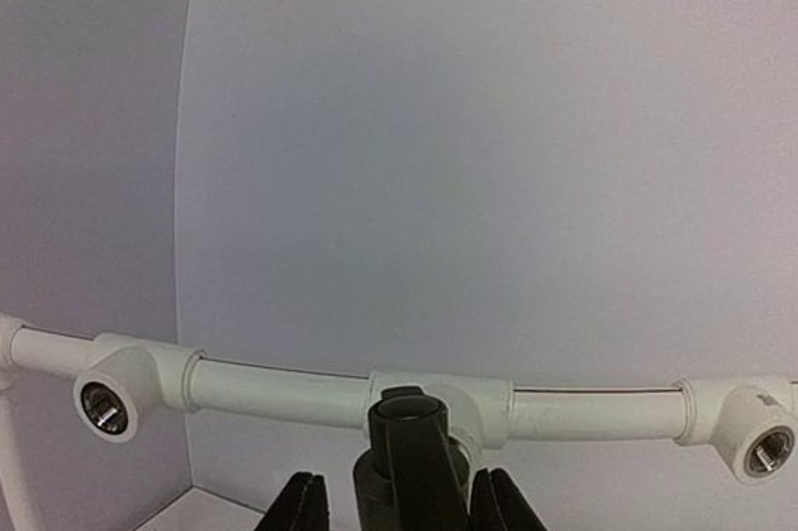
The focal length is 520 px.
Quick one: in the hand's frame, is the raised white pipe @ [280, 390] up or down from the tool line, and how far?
down 7.5 centimeters
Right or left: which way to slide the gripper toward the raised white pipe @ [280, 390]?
left
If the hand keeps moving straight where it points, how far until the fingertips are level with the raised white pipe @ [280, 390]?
10.7 centimeters
